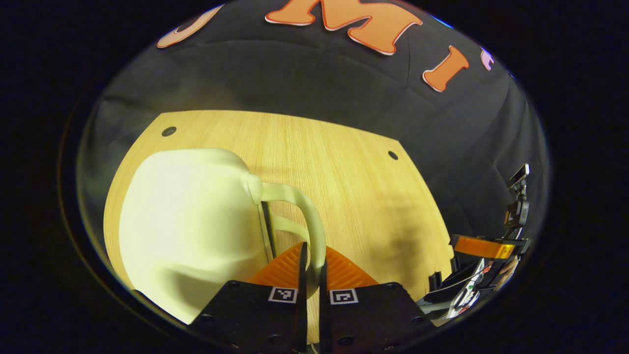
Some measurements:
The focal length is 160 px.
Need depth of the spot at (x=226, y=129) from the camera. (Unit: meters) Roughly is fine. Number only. 0.44
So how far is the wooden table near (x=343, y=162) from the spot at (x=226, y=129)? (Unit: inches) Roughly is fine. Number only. 15
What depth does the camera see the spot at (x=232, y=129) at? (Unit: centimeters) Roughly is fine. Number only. 44
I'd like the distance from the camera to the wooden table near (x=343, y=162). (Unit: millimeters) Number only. 425
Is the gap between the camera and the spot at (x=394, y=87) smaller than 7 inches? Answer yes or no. No.
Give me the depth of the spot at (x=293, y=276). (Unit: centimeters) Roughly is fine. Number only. 9
